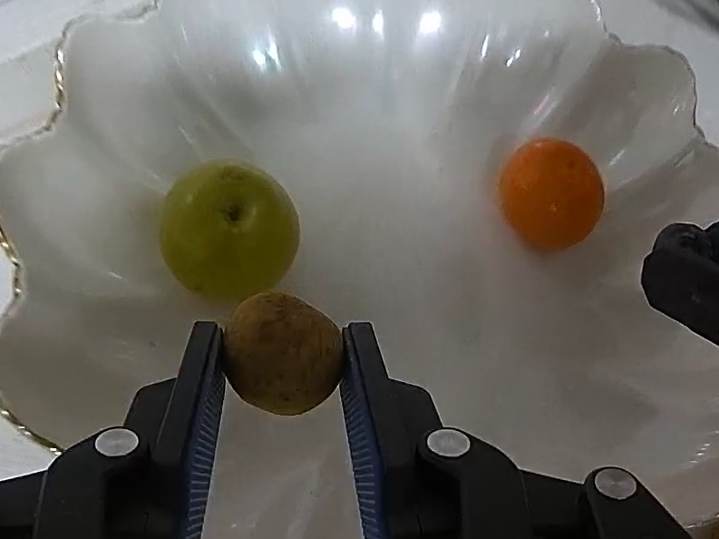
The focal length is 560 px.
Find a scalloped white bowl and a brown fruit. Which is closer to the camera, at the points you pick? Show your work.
Scalloped white bowl: pixel (633, 89), depth: about 21.3 cm
Brown fruit: pixel (284, 352), depth: about 10.8 cm
Comparison: 10.8 < 21.3
Answer: brown fruit
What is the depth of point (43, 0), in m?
0.223
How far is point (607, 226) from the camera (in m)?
0.215
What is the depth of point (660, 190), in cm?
20.2
